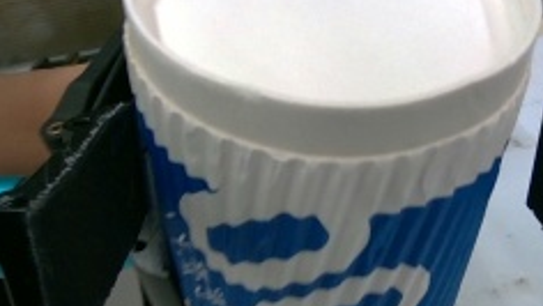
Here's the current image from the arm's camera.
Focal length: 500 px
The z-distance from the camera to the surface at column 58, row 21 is 224.3 centimeters.
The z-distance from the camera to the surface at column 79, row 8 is 224.0 centimeters.
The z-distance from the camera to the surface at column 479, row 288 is 28.6 centimeters.
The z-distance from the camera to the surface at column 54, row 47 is 229.3 centimeters.
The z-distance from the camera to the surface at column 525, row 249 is 30.3 centimeters.
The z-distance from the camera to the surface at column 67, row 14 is 223.8 centimeters.
